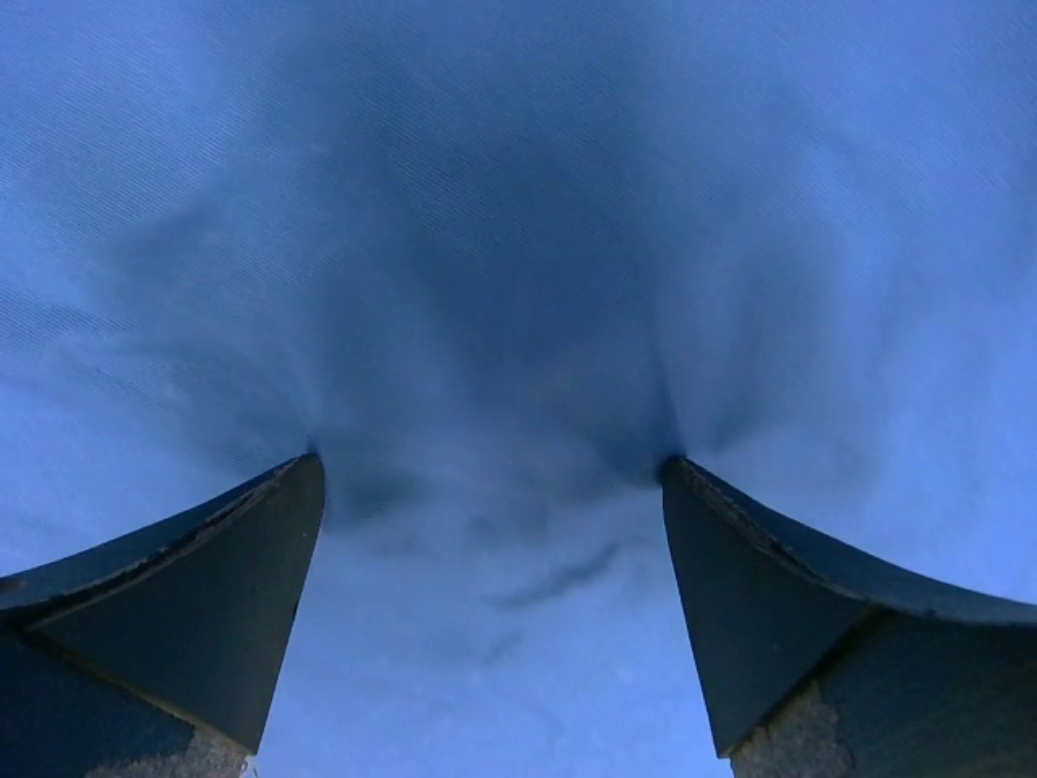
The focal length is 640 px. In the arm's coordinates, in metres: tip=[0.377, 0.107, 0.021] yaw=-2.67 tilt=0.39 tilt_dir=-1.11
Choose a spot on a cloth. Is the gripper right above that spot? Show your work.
Cloth: at (519, 243)
Where the gripper would land: (494, 458)
Offset right in the picture: about 0.006 m
Offset up in the picture: about 0.053 m
Picture right, in the arm's axes = (cos(yaw), sin(yaw)) = (cos(-2.67), sin(-2.67)) = (-0.891, -0.454)
Picture up, in the arm's axes = (-sin(yaw), cos(yaw)) = (0.454, -0.891)
Move = offset right * picture right + offset up * picture up = 0.006 * (-0.891, -0.454) + 0.053 * (0.454, -0.891) = (0.019, -0.050) m
Goal = tip + move = (0.377, 0.107) + (0.019, -0.050) = (0.396, 0.057) m
Length of the move = sqrt(0.019^2 + (-0.050)^2) = 0.053 m
Lined up (within 0.02 m)? 0.053 >= 0.02, so no
